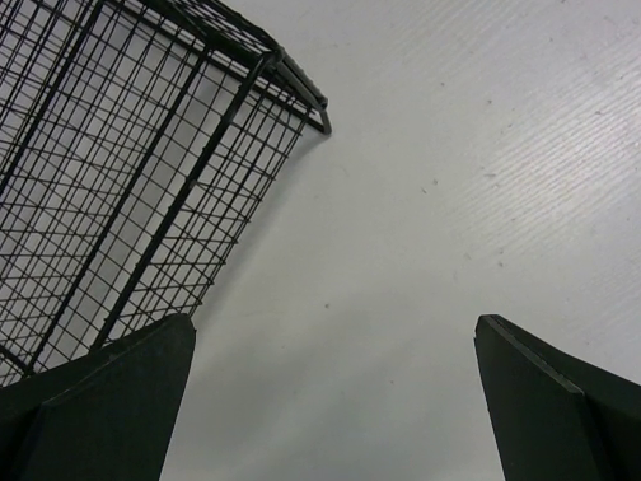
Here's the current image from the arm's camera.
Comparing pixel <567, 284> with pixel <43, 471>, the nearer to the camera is pixel <43, 471>.
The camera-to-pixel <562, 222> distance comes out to 0.258 meters.
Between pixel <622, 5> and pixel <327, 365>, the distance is 0.251 meters.
